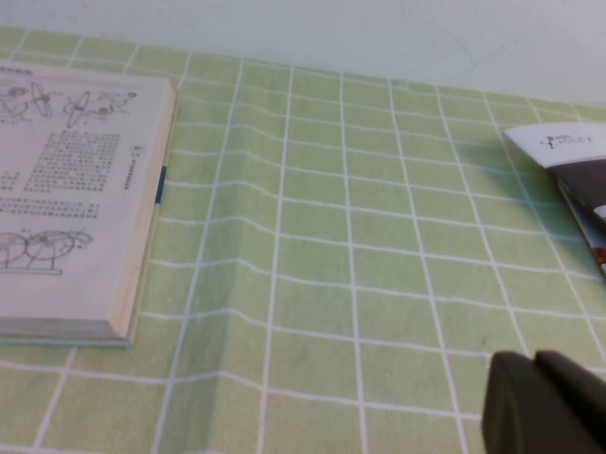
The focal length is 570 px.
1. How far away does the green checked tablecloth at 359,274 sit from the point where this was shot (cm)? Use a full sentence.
The estimated depth of the green checked tablecloth at 359,274 from the camera is 35.6 cm.
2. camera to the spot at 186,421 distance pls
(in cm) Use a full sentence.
The spot at 186,421 has a depth from the camera of 26.5 cm.
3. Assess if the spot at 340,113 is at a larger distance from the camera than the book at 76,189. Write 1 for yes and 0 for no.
1
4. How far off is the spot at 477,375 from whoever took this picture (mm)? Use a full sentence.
The z-distance from the camera to the spot at 477,375 is 313 mm.
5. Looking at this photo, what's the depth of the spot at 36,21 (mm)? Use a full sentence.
Measured from the camera, the spot at 36,21 is 523 mm away.
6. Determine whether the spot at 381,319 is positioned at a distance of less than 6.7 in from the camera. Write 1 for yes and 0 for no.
0
